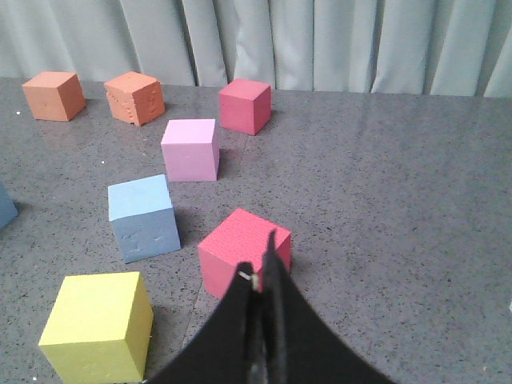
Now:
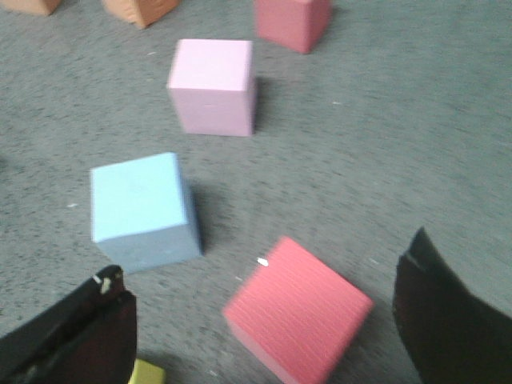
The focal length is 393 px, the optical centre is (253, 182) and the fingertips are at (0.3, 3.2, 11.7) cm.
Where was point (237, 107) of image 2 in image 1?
[208, 156]
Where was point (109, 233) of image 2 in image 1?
[120, 215]
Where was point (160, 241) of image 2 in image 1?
[153, 225]
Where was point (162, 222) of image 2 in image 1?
[156, 208]
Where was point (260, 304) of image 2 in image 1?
[221, 240]
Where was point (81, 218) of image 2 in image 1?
[91, 234]
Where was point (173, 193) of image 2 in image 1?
[164, 193]
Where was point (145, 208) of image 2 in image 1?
[145, 202]
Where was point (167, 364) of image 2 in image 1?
[156, 311]
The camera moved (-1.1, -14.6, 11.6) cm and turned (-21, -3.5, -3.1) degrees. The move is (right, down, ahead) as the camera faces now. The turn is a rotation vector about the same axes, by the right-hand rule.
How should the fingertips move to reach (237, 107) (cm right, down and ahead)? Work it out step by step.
Match in image 1: (208, 156)
Lens distortion: small
Corrected for the turn = (208, 156) rotated by (21, 3.5, 3.1) degrees = (235, -1)
Shift in y = -1 - 107 = -108 px
Pixels from centre = -1 - 182 = -183 px
Depth = (focal length · move down - pixels from centre · move ahead) / shift = (393 · (-14.6) - (-183) · 11.6) / (-108) = (-5737.8 - (-2122.8)) / (-108) = -3615 / (-108) = 33.5 cm
Right of the camera = (x - centre x) · depth / focal length = (237 - 253) · 33.5 / 393 = -1.4 cm
Down from the camera = (y - centre y) · depth / focal length = (107 - 182) · 33.5 / 393 = -6.4 cm
From the fingertips = (right, down, depth) - fingertips = (-1.4, -6.4, 33.5) - (0.3, 3.2, 11.7) = (-1.7, -9.6, 21.8) cm
If I closed now, would that point be between the fingertips? no
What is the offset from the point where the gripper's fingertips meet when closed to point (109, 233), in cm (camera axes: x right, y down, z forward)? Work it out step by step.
Match in image 1: (120, 215)
Lens distortion: small
Corrected for the turn = (120, 215) rotated by (21, 3.5, 3.1) degrees = (144, 62)
Shift in y = 62 - 233 = -171 px
Pixels from centre = 62 - 182 = -120 px
Depth = (focal length · move down - pixels from centre · move ahead) / shift = (393 · (-14.6) - (-120) · 11.6) / (-171) = (-5737.8 - (-1392)) / (-171) = -4345.8 / (-171) = 25.4 cm
Right of the camera = (x - centre x) · depth / focal length = (109 - 253) · 25.4 / 393 = -9.3 cm
Down from the camera = (y - centre y) · depth / focal length = (233 - 182) · 25.4 / 393 = 3.3 cm
From the fingertips = (right, down, depth) - fingertips = (-9.3, 3.3, 25.4) - (0.3, 3.2, 11.7) = (-9.6, 0.1, 13.7) cm
If I closed now, would that point be between the fingertips? no
